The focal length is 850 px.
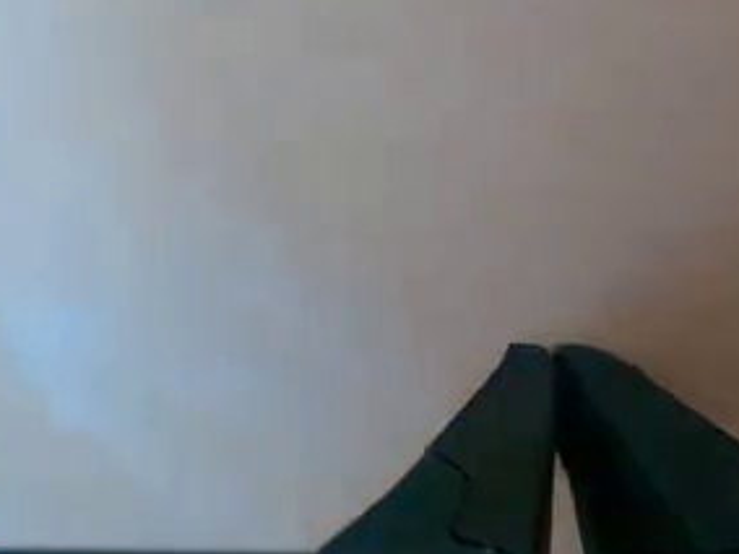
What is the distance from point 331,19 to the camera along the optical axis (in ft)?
0.387

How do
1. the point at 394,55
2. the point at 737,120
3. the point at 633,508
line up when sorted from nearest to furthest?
the point at 633,508 < the point at 737,120 < the point at 394,55

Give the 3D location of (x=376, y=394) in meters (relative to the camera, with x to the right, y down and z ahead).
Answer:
(0.001, 0.017, 0.124)

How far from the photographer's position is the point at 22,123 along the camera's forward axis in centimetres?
15.1

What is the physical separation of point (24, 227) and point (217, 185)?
0.043 m

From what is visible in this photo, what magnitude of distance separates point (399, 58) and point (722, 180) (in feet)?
0.149

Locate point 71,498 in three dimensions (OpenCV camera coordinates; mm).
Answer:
(-52, 39, 158)

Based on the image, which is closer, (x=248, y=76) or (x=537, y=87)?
(x=537, y=87)

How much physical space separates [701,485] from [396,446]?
61mm

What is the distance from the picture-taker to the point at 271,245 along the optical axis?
12.8 cm

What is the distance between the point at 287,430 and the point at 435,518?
7.1 centimetres

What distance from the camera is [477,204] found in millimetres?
111

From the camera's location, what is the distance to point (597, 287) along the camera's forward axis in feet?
0.344

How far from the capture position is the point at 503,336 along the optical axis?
0.368ft

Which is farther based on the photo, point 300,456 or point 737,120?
point 300,456

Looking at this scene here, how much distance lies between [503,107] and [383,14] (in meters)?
0.022

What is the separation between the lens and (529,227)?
10.8cm

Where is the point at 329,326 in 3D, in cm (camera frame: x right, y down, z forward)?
(-0.5, 0.7, 12.5)

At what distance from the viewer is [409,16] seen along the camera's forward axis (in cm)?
11.2

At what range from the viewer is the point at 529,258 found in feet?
0.357

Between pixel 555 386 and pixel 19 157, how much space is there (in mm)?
105

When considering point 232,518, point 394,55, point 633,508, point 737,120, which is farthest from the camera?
point 232,518

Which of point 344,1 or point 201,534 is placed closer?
point 344,1
